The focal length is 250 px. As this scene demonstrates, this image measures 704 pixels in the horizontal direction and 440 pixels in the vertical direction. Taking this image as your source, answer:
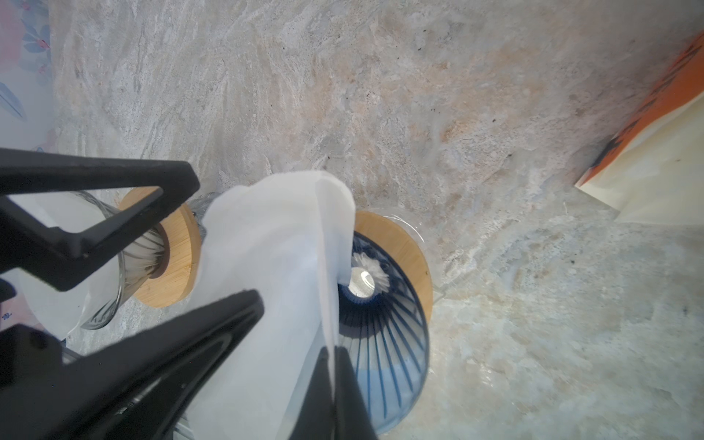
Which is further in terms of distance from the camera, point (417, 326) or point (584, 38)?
point (584, 38)

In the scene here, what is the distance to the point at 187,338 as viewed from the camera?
0.06m

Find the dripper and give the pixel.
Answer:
[385,334]

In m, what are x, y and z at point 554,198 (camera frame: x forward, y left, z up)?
(0.220, -0.198, 0.017)

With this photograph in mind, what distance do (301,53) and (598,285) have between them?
37.0cm

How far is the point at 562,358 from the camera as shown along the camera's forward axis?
22.7 centimetres

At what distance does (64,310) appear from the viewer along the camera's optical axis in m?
0.18

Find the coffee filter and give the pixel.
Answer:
(274, 247)

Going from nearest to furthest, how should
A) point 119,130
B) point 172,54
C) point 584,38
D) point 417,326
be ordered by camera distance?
point 417,326 → point 584,38 → point 172,54 → point 119,130

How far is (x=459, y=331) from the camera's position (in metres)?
0.26

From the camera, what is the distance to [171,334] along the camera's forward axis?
0.06 m

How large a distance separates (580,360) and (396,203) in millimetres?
210

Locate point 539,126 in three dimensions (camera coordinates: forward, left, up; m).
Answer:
(0.220, -0.185, 0.078)

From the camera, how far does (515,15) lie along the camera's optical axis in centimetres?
22.1

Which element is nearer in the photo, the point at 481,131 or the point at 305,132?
the point at 481,131

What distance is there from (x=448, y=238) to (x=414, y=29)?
20.3 centimetres

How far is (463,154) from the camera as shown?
0.24 m

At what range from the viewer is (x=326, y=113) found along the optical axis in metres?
0.29

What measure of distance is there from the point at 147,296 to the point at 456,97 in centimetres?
37.0
